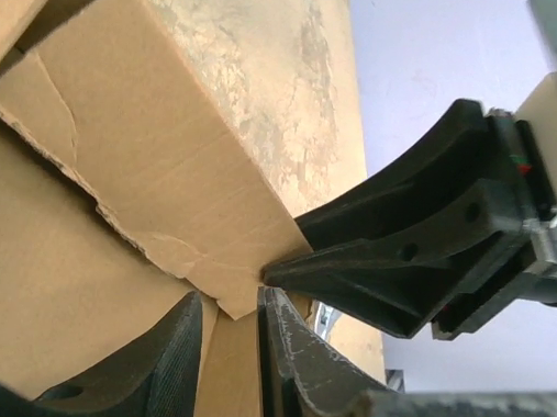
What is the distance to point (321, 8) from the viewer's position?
1.646 feet

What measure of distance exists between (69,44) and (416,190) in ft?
0.513

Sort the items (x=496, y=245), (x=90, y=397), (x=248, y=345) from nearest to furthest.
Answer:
(x=90, y=397) < (x=496, y=245) < (x=248, y=345)

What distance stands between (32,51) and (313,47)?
1.201 feet

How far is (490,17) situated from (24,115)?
59.4 centimetres

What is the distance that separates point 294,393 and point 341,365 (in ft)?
0.056

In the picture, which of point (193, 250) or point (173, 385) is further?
point (193, 250)

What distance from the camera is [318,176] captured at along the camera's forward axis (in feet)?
1.471

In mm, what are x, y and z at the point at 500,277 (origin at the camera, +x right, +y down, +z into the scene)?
(90, 28, 194)

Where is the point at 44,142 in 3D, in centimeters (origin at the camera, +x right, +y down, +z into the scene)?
(-7.7, -2.2, 15.1)

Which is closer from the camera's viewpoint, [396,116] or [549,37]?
[549,37]

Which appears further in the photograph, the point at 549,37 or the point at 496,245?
the point at 496,245

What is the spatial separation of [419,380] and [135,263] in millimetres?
549

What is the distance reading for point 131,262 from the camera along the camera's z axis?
0.686 ft

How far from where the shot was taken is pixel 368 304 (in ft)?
0.777

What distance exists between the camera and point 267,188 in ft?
0.685

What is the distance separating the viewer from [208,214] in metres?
0.203

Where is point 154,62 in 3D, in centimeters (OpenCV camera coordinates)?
(-4.1, -4.8, 15.3)

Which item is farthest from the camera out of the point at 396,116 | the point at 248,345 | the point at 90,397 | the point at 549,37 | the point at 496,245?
the point at 396,116

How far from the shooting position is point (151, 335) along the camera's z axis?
102 mm

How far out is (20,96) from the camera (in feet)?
0.455

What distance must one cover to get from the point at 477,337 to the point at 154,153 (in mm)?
566

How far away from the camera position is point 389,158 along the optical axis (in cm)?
64.4
